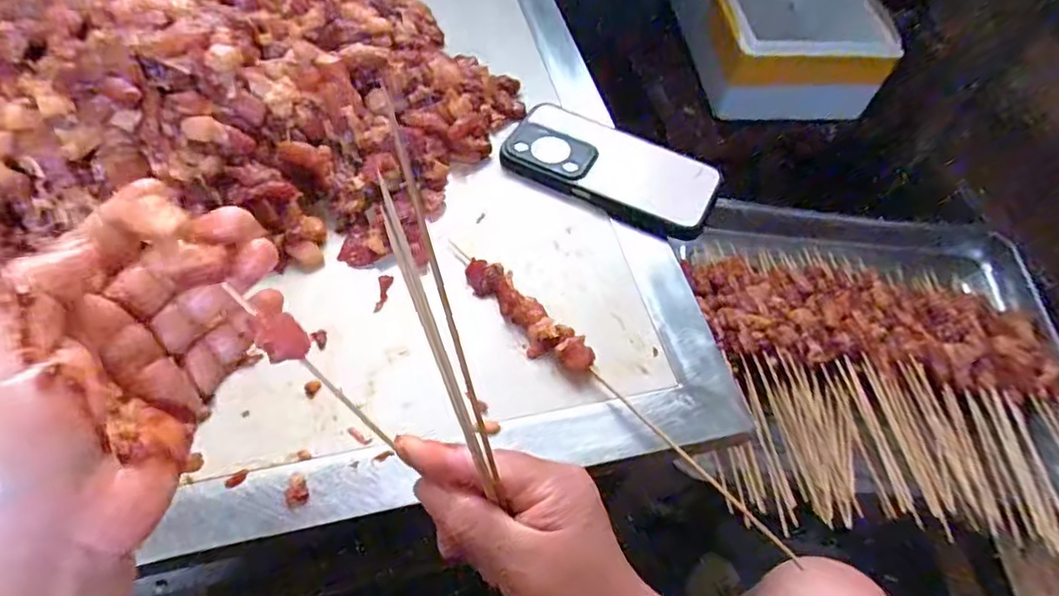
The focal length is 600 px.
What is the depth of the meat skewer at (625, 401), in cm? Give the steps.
Opposite edges: (449, 242), (798, 561)
Real span parallel to the image plane ≈ 29.3 cm
Span in pixels = √((798 − 449)² + (561 − 242)²) = 473 px
Distance = focal length × real span ÷ span in pixels = 600 × 29.3 ÷ 473 = 37.2 cm
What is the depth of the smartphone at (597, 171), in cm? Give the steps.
Opposite edges: (508, 134), (710, 213)
Real span parallel to the image plane ≈ 17.4 cm
Span in pixels = √((710 − 508)² + (213 − 134)²) = 217 px
Distance = focal length × real span ÷ span in pixels = 600 × 17.4 ÷ 217 = 48.1 cm
